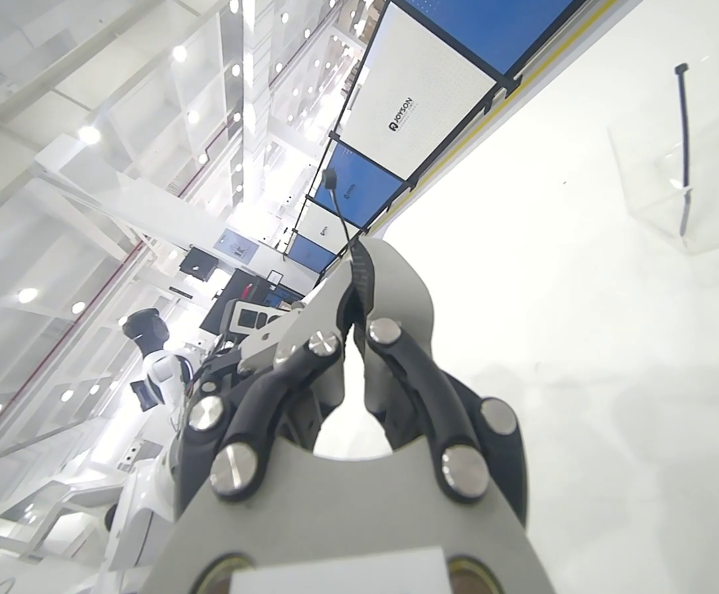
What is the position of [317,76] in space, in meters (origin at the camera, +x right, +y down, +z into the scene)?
(-0.800, -4.262, 5.223)

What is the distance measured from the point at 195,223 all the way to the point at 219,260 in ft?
1.748

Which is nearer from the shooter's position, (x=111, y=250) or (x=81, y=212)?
(x=81, y=212)

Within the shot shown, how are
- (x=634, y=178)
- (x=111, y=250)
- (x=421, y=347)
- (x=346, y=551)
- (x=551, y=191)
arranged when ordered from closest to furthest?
(x=346, y=551) < (x=421, y=347) < (x=634, y=178) < (x=551, y=191) < (x=111, y=250)

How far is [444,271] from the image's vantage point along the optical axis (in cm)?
40.2

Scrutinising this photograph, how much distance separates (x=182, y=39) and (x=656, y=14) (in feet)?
15.402

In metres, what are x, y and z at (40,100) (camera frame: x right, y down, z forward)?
(-3.172, -1.970, 2.868)

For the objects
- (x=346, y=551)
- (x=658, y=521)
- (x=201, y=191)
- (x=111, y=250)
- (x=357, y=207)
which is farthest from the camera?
(x=201, y=191)

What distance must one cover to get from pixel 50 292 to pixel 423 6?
17.642 ft

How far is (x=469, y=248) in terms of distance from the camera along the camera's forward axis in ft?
1.206

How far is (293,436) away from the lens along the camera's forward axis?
0.083 m

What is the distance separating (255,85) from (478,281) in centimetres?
593.7

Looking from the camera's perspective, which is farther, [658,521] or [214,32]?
[214,32]

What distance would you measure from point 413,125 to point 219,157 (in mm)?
4378

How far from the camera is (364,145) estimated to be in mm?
2371

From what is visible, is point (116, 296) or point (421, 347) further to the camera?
point (116, 296)

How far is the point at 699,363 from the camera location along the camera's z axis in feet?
0.446

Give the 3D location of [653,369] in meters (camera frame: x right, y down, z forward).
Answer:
(0.154, 0.037, 0.152)

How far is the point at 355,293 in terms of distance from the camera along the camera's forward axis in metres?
0.112

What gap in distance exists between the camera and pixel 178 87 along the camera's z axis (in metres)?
3.833

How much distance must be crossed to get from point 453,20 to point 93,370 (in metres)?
6.697

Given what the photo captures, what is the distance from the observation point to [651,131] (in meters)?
0.199

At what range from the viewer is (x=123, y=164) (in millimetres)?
3856
